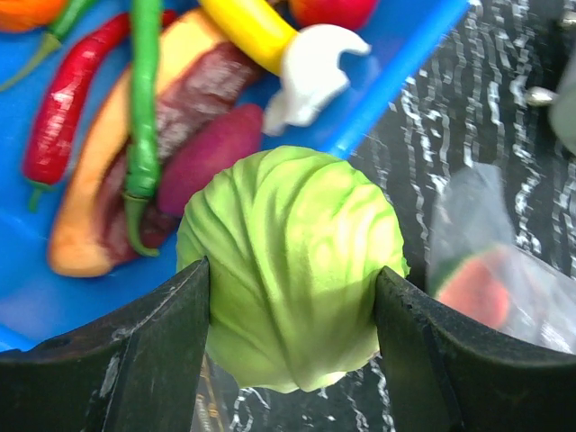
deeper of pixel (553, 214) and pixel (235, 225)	Pixel (553, 214).
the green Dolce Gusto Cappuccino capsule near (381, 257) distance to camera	Green Dolce Gusto Cappuccino capsule not visible.
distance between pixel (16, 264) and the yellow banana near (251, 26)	21.9 centimetres.
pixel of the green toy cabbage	(292, 243)
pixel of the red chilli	(67, 98)
